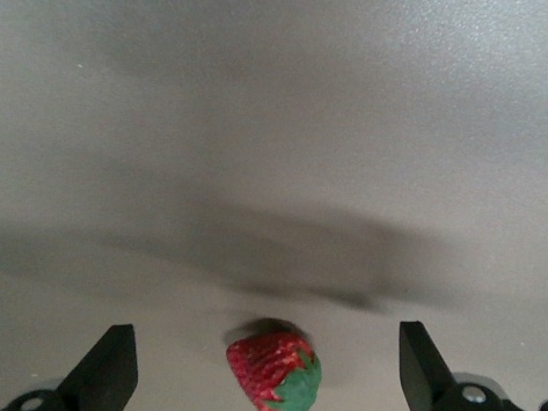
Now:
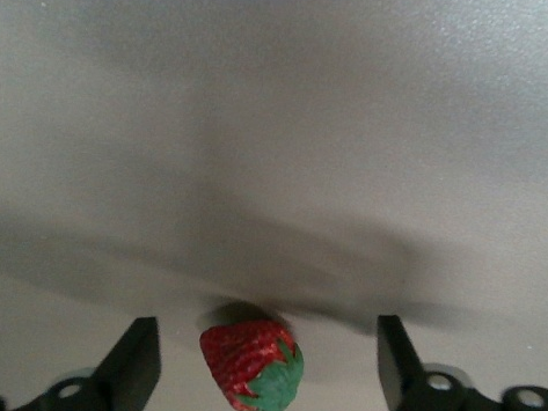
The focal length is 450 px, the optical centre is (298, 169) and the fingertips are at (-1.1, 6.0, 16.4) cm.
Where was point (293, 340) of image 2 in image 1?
[311, 349]
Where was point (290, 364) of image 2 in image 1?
[309, 370]
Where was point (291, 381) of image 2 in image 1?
[311, 385]
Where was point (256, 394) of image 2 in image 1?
[281, 398]
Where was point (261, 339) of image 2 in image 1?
[283, 349]
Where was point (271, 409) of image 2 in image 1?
out of view
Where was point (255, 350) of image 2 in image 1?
[278, 359]
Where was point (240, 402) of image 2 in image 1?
[267, 407]
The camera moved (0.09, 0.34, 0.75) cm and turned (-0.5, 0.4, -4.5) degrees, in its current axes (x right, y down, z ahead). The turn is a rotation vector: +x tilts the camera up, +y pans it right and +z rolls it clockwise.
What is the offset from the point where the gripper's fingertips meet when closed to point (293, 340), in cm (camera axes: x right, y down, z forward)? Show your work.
Match in image 1: (311, 349)
Lens distortion: small
Corrected for the turn = (311, 349) rotated by (0.5, -0.4, 4.5) degrees = (294, 345)
Shift in y = 345 - 340 = 5 px, too small to triangulate
Depth ≈ 16.1 cm
Right of the camera = (x - centre x) · depth / focal length = (293 - 298) · 16.1 / 450 = -0.2 cm
Down from the camera = (y - centre y) · depth / focal length = (340 - 169) · 16.1 / 450 = 6.1 cm
From the fingertips = (right, down, depth) - fingertips = (-0.2, 6.1, 16.1) - (-1.1, 6.0, 16.4) = (0.9, 0.1, -0.3) cm
Between the fingers? yes
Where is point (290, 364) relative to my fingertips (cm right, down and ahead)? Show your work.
Match in image 1: (309, 370)
Lens distortion: small
Corrected for the turn = (309, 370) rotated by (0.5, -0.4, 4.5) degrees = (290, 365)
Shift in y = 365 - 364 = 1 px, too small to triangulate
Depth ≈ 15.1 cm
Right of the camera = (x - centre x) · depth / focal length = (290 - 298) · 15.1 / 450 = -0.3 cm
Down from the camera = (y - centre y) · depth / focal length = (364 - 169) · 15.1 / 450 = 6.5 cm
From the fingertips = (right, down, depth) - fingertips = (-0.3, 6.5, 15.1) - (-1.1, 6.0, 16.4) = (0.8, 0.5, -1.3) cm
Between the fingers? yes
